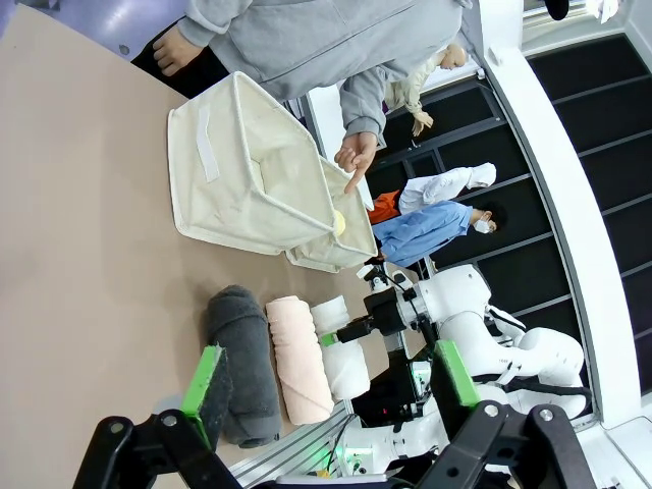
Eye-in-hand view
The surface at column 301, row 36 is how far from the surface at column 512, row 253? Answer: 374.1 cm
farther from camera: the surface at column 301, row 36 or the surface at column 14, row 186? Answer: the surface at column 301, row 36
Could you check if the surface at column 487, row 42 is closer to the camera than 200 cm? (yes/no) Answer: no
Ranking the surface at column 512, row 253 and the surface at column 332, row 445 by distance from the camera, which comes out farther? Answer: the surface at column 512, row 253
Work out how far the surface at column 388, row 330 is from the camera's viewpoint. Answer: 70.3 cm
How far is the surface at column 586, row 17 from where the picture was taken? Answer: 297.0 cm
